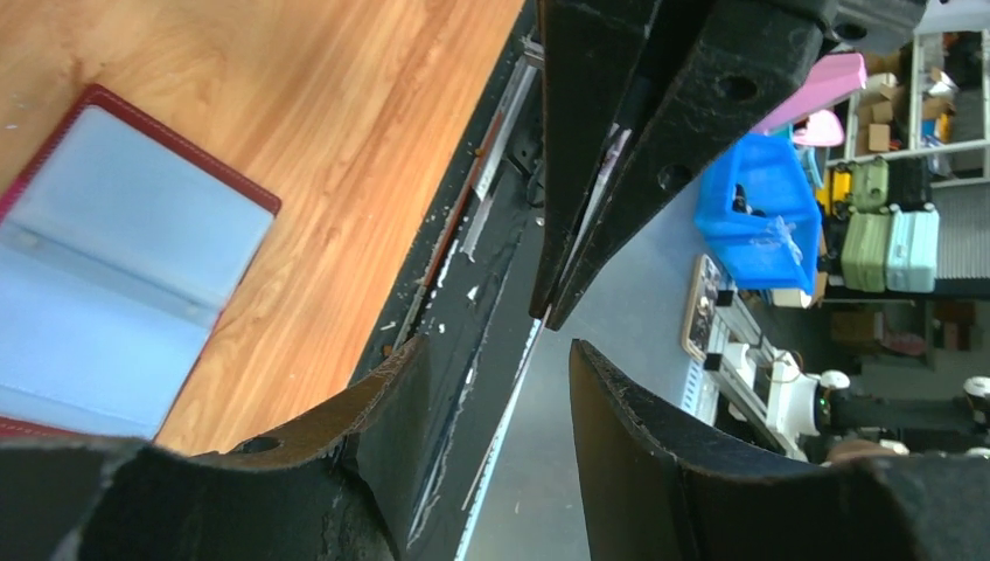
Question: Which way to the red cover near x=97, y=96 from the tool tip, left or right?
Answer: Left, as far as I can tell.

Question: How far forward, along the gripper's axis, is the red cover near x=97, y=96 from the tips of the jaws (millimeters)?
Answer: 141mm.

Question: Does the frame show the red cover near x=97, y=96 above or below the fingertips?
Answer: The red cover near x=97, y=96 appears above the fingertips in the frame.

